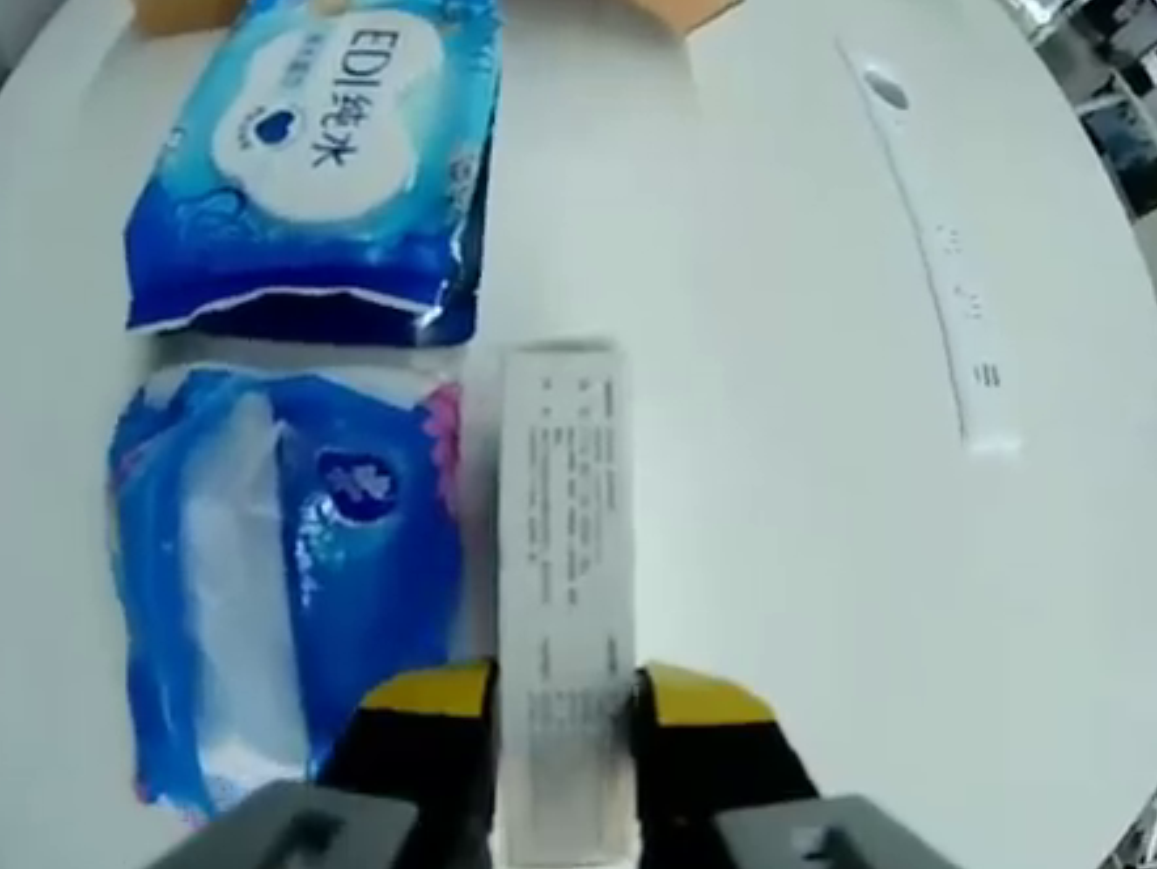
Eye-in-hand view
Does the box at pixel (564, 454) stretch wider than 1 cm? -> Yes
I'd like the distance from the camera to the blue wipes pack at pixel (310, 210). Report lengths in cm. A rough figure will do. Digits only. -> 14
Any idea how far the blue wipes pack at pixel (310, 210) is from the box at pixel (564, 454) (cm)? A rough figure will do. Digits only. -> 10
